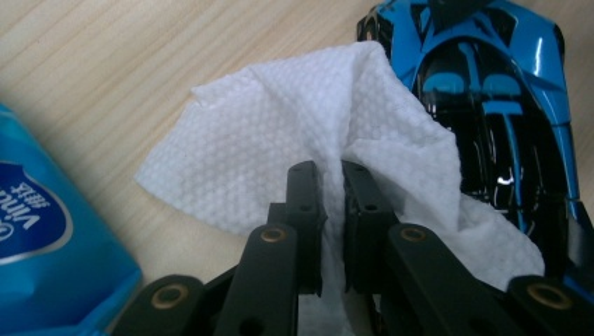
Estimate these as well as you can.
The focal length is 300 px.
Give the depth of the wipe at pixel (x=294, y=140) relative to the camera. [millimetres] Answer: 96 millimetres
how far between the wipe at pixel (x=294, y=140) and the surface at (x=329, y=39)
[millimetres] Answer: 58 millimetres
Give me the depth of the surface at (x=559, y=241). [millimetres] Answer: 85 millimetres
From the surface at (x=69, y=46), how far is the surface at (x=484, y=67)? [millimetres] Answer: 159 millimetres
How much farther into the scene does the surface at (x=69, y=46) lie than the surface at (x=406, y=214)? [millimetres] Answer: 43 millimetres
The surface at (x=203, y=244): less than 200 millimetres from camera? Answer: Yes
